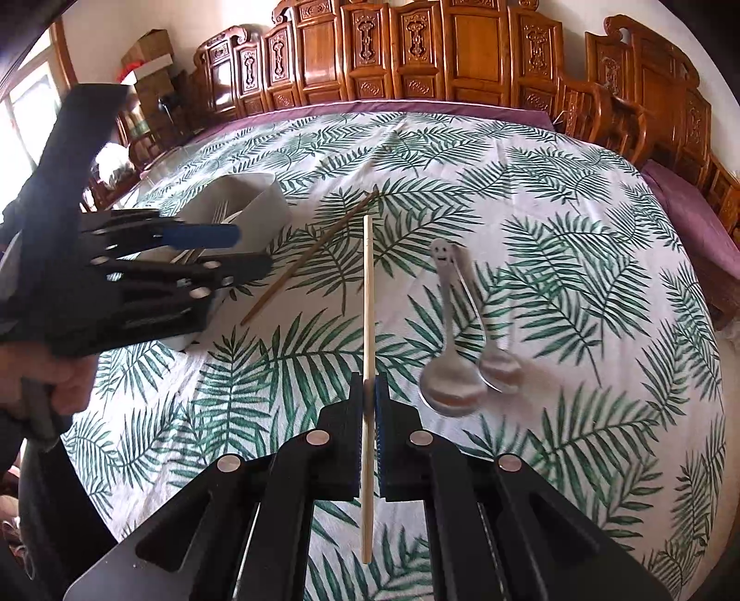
What's the depth to point [212, 410]? I need it in mm.
186 millimeters
Is the leafy tablecloth @ [578, 286] more than 100 millimeters from where the picture was taken? (Y/N)
Y
Quick one: depth of the pale chopstick @ [368, 296]? I need it in mm.
152 millimeters
Give me the depth of point [439, 334]. I need it in mm.
197 millimeters
is the camera less than 30 millimeters away from point [479, 474]
(Y/N)
N
